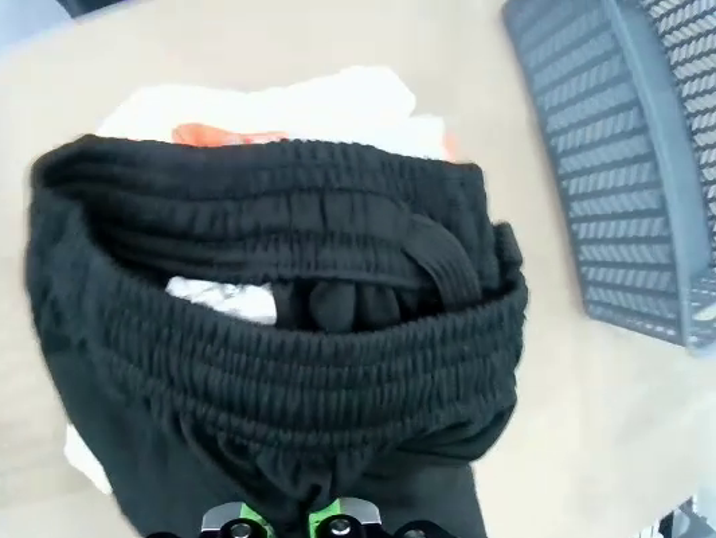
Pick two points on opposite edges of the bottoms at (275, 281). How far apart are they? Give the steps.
Actual size ≈ 9.4 cm
Edge pixels: (270, 521), (279, 145)
Size in pixels = sqrt((279 - 270)^2 + (521 - 145)^2) = 376 px
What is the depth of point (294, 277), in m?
0.11
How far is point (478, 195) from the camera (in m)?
0.12
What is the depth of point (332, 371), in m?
0.10
